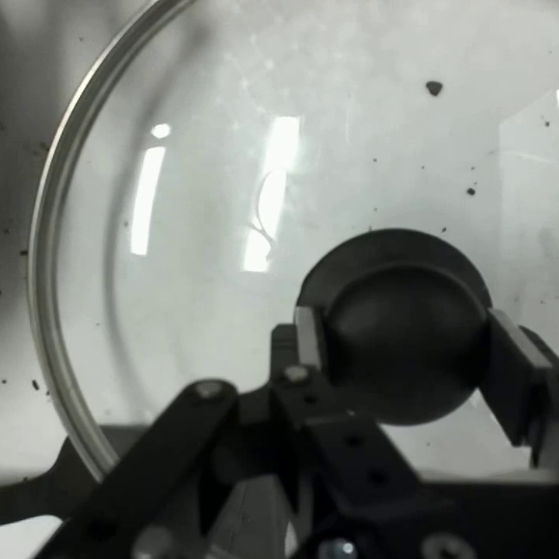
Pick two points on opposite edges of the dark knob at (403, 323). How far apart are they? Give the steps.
Physical span ≈ 5.8 cm
Endpoints: (364, 234), (445, 415)
Span in pixels = √((445 − 364)² + (415 − 234)²) = 198 px
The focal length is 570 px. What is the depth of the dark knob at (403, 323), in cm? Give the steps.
Depth = focal length × physical span ÷ span in pixels = 570 × 5.8 ÷ 198 = 16.7 cm
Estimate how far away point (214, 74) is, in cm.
22.3
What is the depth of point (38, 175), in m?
0.24
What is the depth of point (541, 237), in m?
0.22
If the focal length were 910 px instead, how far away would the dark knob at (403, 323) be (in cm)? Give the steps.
Depth = focal length × physical span ÷ span in pixels = 910 × 5.8 ÷ 198 = 26.7 cm
